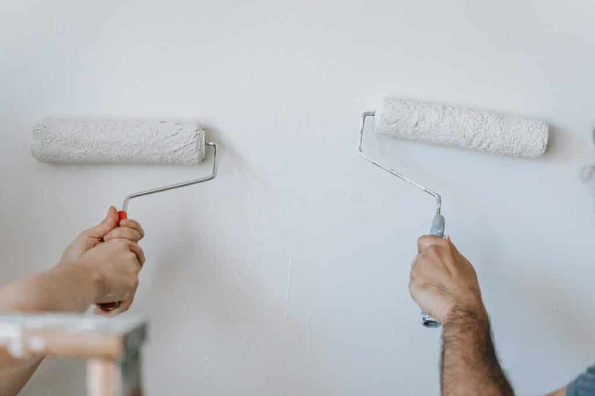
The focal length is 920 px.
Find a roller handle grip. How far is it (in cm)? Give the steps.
Pixel: (440, 233)
Edge pixels: (428, 327), (439, 213)
Size in the image = sqrt((439 - 428)**2 + (327 - 213)**2) = 115 px
Actual size ~ 15.0 cm
Depth = focal length * actual size / size in the image = 920 * 15.0 / 115 = 120.0 cm
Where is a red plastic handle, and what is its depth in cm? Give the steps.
Pixel: (114, 303)
Edge pixels: (107, 310), (123, 211)
Size in the image = sqrt((123 - 107)**2 + (310 - 211)**2) = 100 px
Actual size ~ 13.0 cm
Depth = focal length * actual size / size in the image = 920 * 13.0 / 100 = 119.6 cm
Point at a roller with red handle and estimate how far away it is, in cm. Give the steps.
Pixel: (124, 146)
Edge pixels: (32, 140), (217, 154)
Size in the image = sqrt((217 - 32)**2 + (154 - 140)**2) = 186 px
Actual size ~ 24.2 cm
Depth = focal length * actual size / size in the image = 920 * 24.2 / 186 = 119.7 cm
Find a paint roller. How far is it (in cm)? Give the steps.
Pixel: (454, 135)
Edge pixels: (357, 142), (547, 137)
Size in the image = sqrt((547 - 357)**2 + (142 - 137)**2) = 190 px
Actual size ~ 25.3 cm
Depth = focal length * actual size / size in the image = 920 * 25.3 / 190 = 122.5 cm
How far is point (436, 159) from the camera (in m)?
1.28
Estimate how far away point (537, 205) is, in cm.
129.7
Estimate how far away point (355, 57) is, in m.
1.26
